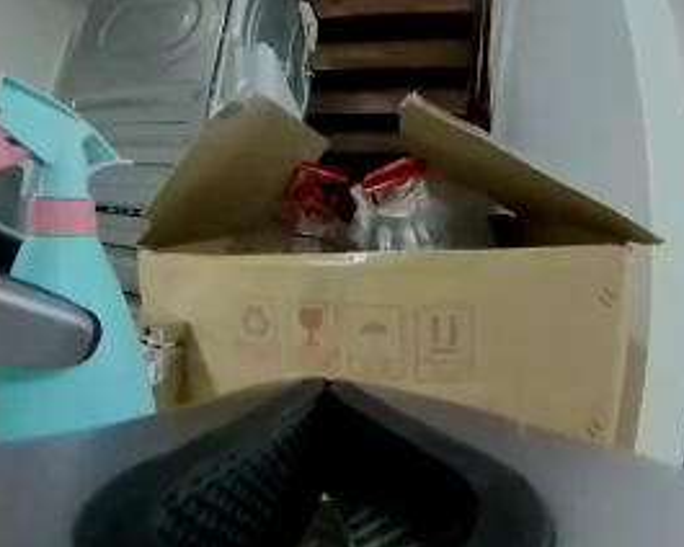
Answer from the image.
Is there a bottle in this image? (yes/no)
yes
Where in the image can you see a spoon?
I can't spot any spoon.
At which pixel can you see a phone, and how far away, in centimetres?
I don't see a phone.
Would you say the spot at [365, 122] sits under 500 cm away from the camera? (yes/no)
yes
What's the distance to the spot at [86, 357] from the camera position (centimetres)? Round it.
approx. 13 cm
